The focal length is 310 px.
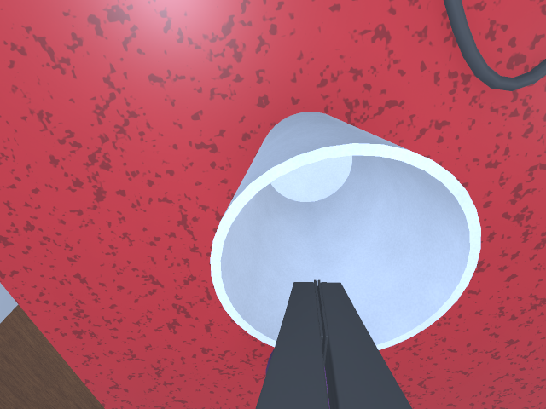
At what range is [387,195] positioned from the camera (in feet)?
0.440

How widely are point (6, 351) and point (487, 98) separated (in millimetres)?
2254

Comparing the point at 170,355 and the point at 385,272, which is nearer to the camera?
the point at 385,272

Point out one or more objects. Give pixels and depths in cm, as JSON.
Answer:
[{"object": "cup", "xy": [345, 230], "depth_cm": 15.4}]

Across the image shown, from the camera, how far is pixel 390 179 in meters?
0.128

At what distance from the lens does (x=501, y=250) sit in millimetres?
207

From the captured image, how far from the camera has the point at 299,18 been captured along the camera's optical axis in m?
0.142

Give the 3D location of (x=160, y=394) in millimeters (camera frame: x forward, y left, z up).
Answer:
(280, 102, -174)

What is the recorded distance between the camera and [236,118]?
0.536 ft

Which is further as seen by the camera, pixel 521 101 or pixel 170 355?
pixel 170 355

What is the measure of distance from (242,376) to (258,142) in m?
0.210

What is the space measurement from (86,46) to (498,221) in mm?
253

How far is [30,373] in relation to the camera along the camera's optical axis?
1701 millimetres

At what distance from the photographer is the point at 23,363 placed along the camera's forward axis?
1659 mm

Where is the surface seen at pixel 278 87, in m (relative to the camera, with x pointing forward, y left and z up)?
(0.156, -0.003, 0.060)

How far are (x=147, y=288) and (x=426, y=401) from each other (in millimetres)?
276

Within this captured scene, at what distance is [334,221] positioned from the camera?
16.2 cm

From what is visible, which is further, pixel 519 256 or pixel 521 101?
pixel 519 256
